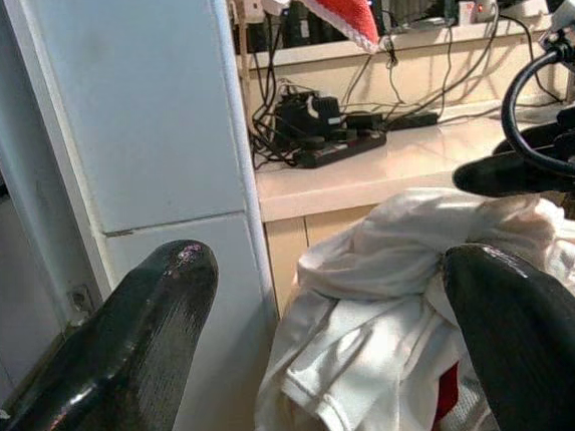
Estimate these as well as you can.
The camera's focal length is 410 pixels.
1. distance from the surface at x=498, y=172 to the surface at x=477, y=22?
1. 170.5 inches
2. 362.4 inches
3. 37.7 inches
4. 80.2 inches
3
2. how far the surface at x=466, y=295 from the surface at x=424, y=287
1. 4.4 inches
2. 9.0 inches
2
3. What's the spatial distance between the surface at x=458, y=102 and the surface at x=92, y=157?
1. 17.1 inches
2. 38.0 inches
3. 56.7 inches
4. 25.5 inches
2
4. Can you tell if the surface at x=498, y=172 is more than 20 inches away from the camera?
1. No
2. Yes
1
5. Which sits further from the lens, the surface at x=477, y=22 or the surface at x=92, y=157?
1. the surface at x=92, y=157
2. the surface at x=477, y=22
2
